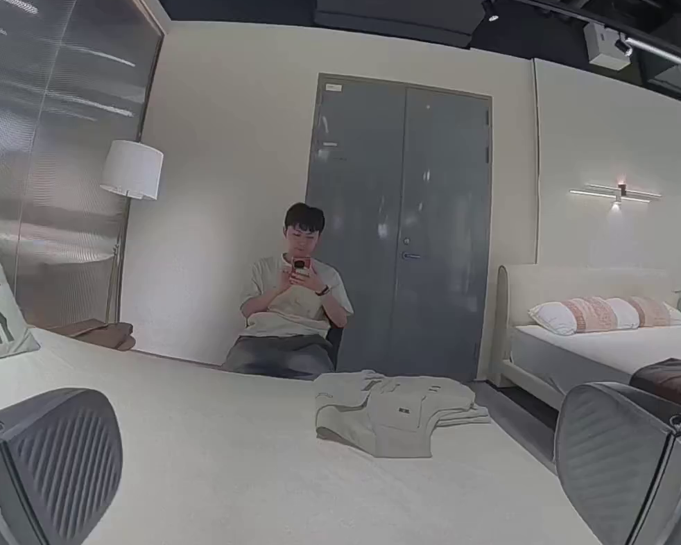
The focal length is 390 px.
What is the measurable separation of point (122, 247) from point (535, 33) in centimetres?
407.1

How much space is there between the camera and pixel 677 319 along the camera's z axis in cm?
244.3

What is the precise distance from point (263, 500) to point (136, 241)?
8.741 ft

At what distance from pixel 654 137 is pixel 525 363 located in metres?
2.764

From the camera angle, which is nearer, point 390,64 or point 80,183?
point 80,183

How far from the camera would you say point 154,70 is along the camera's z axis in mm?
2739

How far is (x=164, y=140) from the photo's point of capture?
2.769m

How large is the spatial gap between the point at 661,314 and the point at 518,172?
1.701 m

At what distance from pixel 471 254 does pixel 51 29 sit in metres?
3.187

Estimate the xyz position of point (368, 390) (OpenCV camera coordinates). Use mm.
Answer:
(85, 368, 1195)

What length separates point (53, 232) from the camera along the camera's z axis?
1.854m

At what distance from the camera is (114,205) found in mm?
2518

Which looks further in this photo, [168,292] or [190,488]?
[168,292]

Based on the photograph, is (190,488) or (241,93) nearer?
(190,488)

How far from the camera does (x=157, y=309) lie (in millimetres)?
2821

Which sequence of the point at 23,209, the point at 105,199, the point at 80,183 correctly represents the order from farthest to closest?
the point at 105,199, the point at 80,183, the point at 23,209

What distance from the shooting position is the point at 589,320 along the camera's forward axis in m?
2.414

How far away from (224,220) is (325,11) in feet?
5.979

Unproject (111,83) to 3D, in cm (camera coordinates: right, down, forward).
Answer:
(-159.0, -122.0, 217.9)

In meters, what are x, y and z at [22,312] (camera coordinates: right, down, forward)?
(-1.641, 0.290, 1.632)

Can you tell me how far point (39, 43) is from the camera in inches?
53.59

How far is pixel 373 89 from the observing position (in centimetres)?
285.7

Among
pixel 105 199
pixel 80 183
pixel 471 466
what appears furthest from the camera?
pixel 105 199
